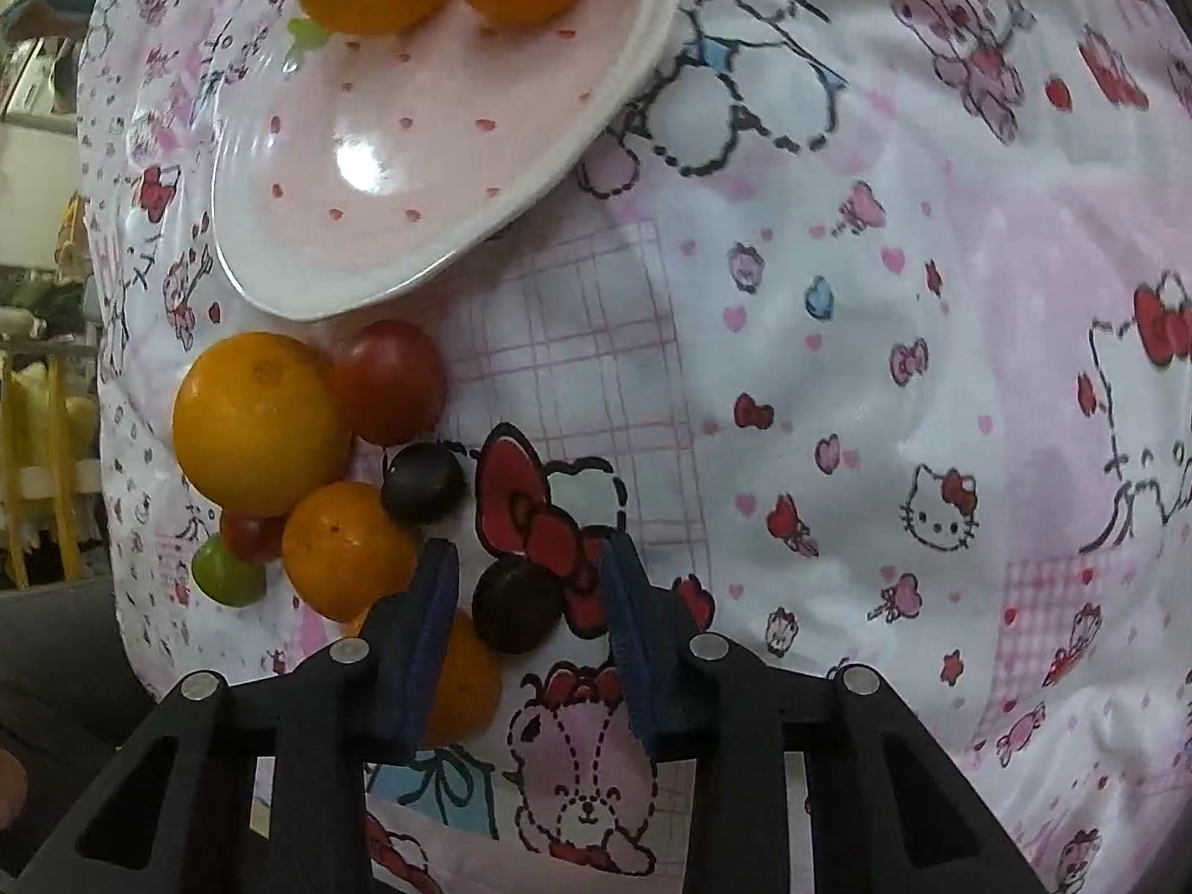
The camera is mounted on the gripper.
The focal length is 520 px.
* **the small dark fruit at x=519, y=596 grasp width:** 22 millimeters
